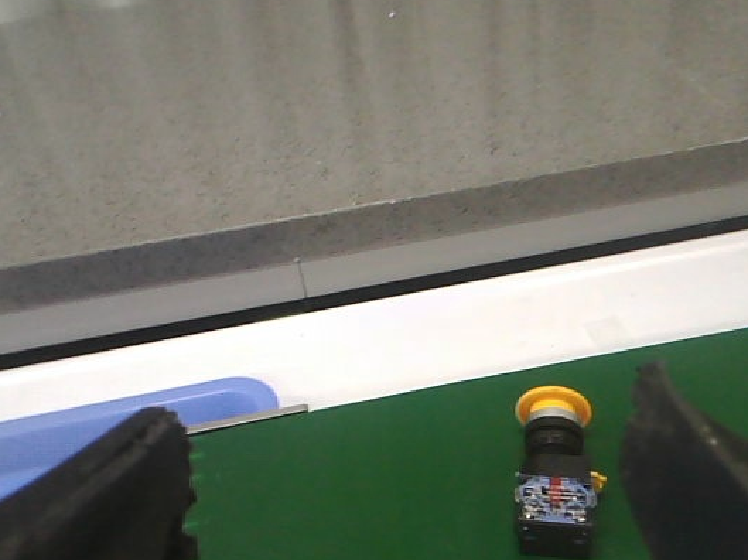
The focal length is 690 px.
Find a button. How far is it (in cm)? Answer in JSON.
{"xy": [559, 473], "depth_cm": 32.8}
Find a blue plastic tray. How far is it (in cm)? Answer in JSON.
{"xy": [78, 424], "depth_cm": 46.2}
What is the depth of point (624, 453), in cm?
12.1
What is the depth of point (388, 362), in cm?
52.9
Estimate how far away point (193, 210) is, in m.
0.548
